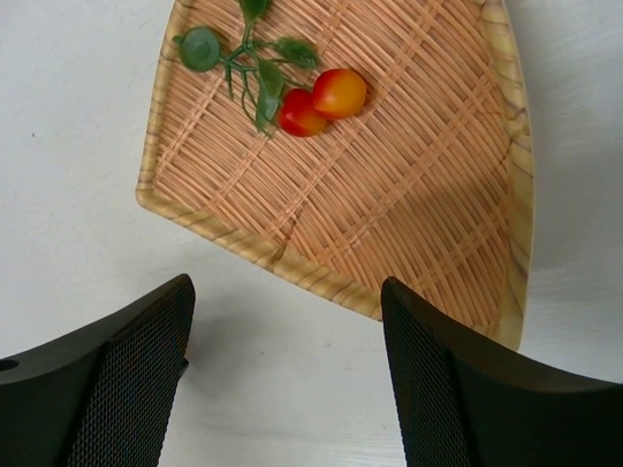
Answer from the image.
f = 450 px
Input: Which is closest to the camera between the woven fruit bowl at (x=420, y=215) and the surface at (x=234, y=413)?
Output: the woven fruit bowl at (x=420, y=215)
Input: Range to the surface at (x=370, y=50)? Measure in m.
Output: 0.209 meters
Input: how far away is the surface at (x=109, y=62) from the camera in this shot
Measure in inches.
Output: 11.8 inches
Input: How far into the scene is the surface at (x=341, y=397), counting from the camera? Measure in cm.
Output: 33.0 centimeters
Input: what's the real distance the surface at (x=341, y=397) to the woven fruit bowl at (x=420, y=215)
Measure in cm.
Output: 17.4 centimeters
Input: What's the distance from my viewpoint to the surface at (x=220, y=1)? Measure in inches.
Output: 8.8 inches
